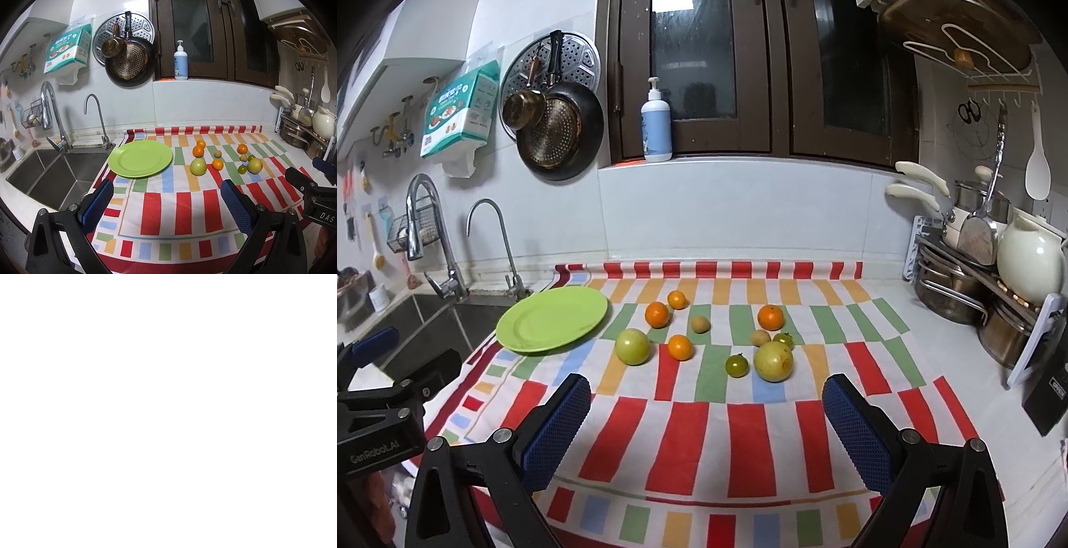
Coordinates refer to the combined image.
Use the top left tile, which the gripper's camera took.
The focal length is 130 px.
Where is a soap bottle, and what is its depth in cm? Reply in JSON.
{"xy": [181, 61], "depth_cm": 46.2}
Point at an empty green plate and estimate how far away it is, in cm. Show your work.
Pixel: (140, 158)
Edge pixels: (108, 165), (172, 151)
Size in the image = √((172 - 108)² + (165 - 151)²) = 66 px
Physical size ≈ 21.5 cm
Distance = focal length · physical size / size in the image = 130 · 21.5 / 66 = 42.3 cm
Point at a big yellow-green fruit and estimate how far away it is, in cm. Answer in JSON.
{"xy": [198, 166], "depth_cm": 34.4}
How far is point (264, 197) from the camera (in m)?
0.248
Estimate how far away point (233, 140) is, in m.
0.528
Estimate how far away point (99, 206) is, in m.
0.077
